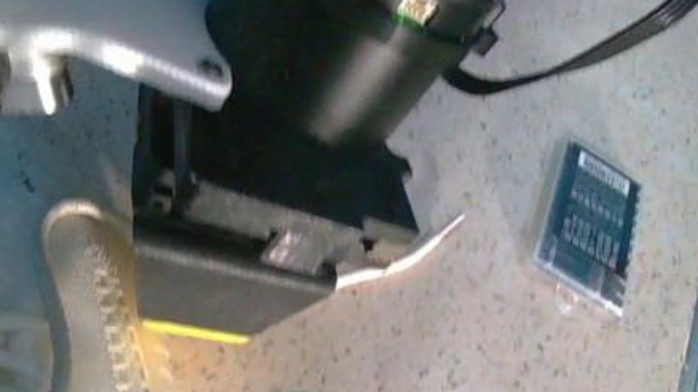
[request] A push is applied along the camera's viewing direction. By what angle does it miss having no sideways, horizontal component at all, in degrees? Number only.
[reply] 35
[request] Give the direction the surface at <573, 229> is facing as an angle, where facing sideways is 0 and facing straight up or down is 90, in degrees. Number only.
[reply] 85
